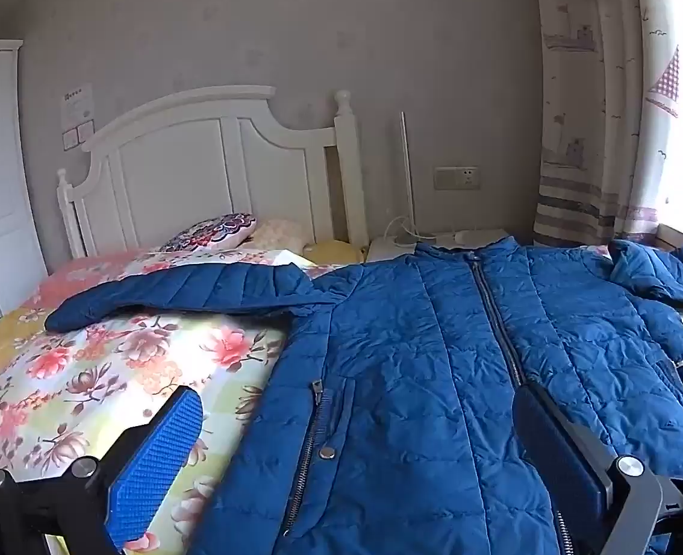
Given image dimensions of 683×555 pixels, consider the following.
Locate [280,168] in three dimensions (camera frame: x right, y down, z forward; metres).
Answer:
(-0.233, -0.411, 1.355)

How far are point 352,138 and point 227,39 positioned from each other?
0.678 m

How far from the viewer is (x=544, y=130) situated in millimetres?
989

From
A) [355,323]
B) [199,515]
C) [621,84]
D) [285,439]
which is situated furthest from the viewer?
[621,84]

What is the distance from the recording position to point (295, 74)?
1.250 metres

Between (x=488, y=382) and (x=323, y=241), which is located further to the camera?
(x=323, y=241)

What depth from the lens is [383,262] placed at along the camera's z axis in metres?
0.649

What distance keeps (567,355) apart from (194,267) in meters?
0.558

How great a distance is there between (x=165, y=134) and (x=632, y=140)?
1.584m

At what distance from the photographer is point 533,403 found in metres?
0.087

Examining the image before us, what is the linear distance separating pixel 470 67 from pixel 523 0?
385 millimetres

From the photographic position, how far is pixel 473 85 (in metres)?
1.169

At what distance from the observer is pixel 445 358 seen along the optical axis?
0.358 m

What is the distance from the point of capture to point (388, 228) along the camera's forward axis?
1.398 m

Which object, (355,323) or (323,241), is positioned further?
(323,241)

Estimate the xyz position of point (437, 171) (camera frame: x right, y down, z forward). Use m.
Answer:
(0.352, -0.394, 1.308)

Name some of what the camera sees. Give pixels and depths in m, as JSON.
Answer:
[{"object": "floral bedspread", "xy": [115, 369], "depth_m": 0.375}]

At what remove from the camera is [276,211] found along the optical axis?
55.84 inches
